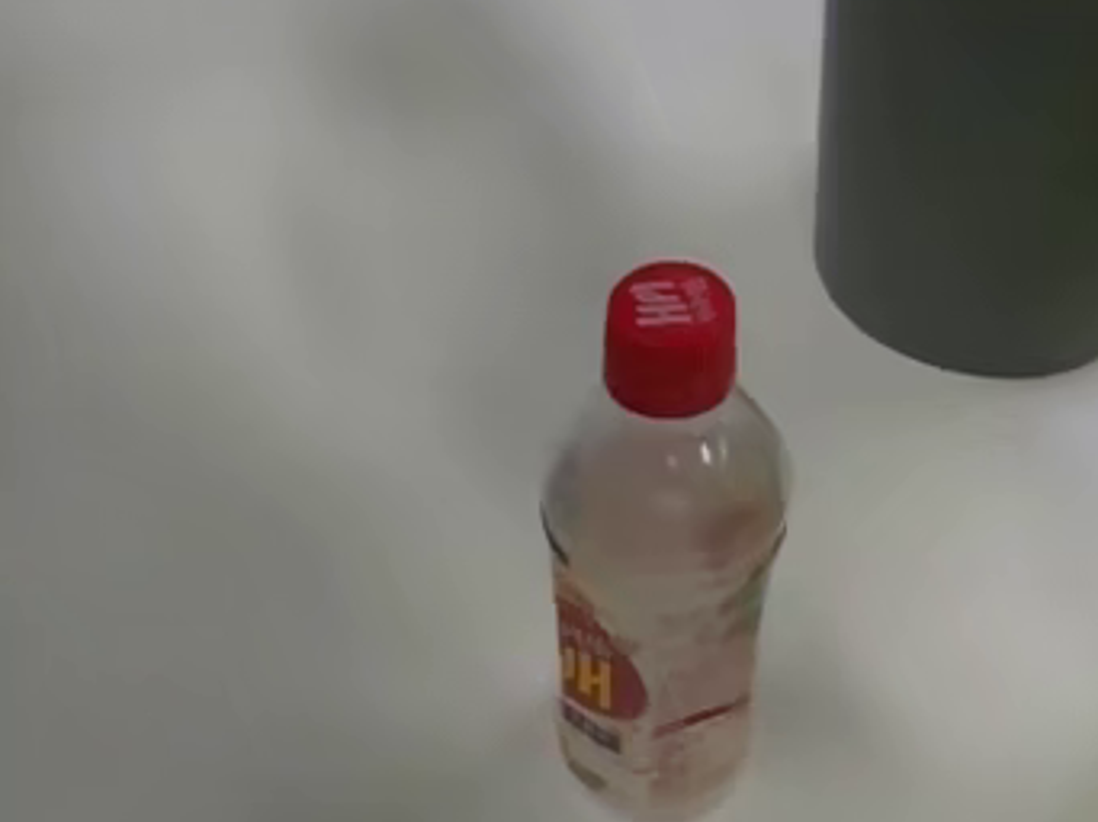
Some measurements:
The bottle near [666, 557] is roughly 6 centimetres across.
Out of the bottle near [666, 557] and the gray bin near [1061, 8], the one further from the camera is the gray bin.
